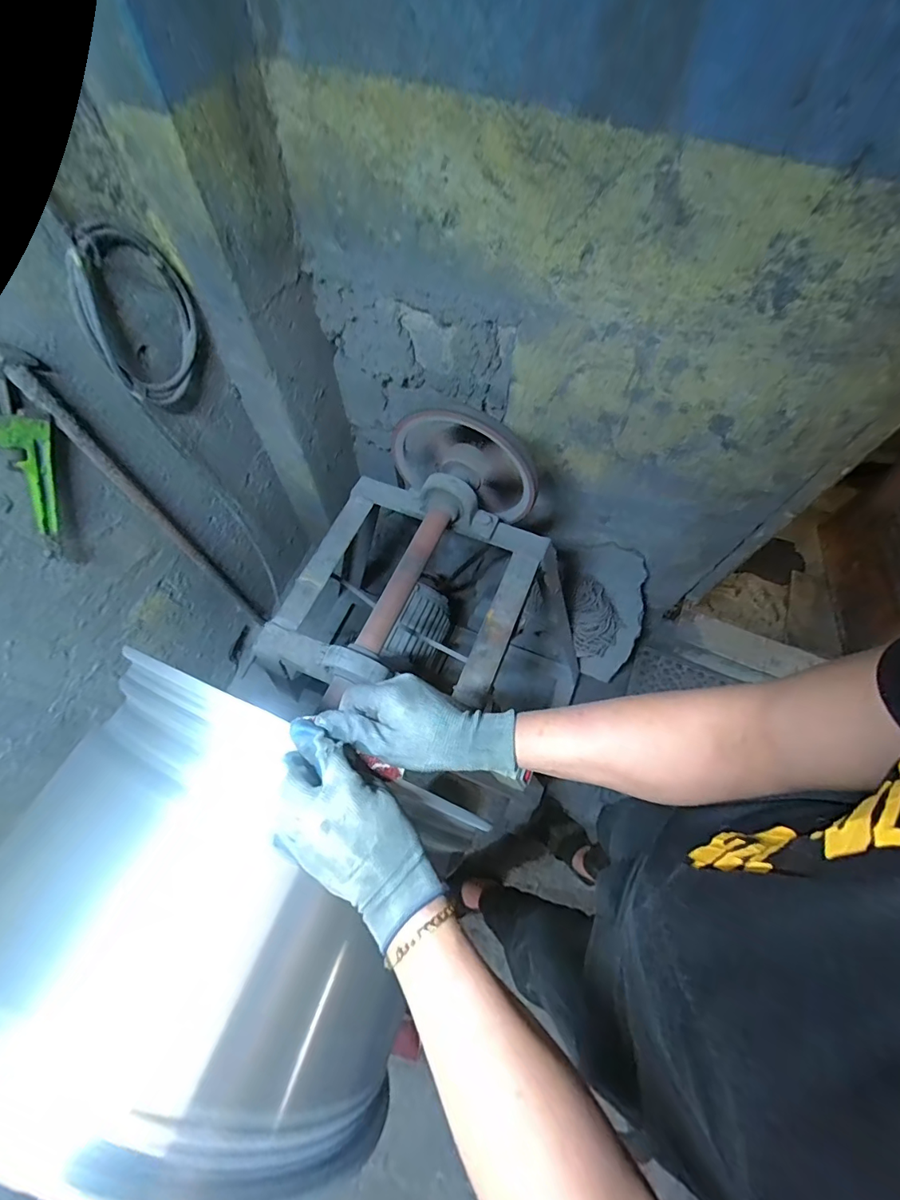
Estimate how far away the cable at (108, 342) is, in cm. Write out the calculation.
Opposite edges: (76, 227), (189, 395)
Actual size: about 29.6 cm
Apparent size = sqrt((189 - 76)^2 + (395 - 227)^2) = 202 px
Focal length: about 460 px
Depth = focal length * actual size / apparent size = 460 * 29.6 / 202 = 67.4 cm
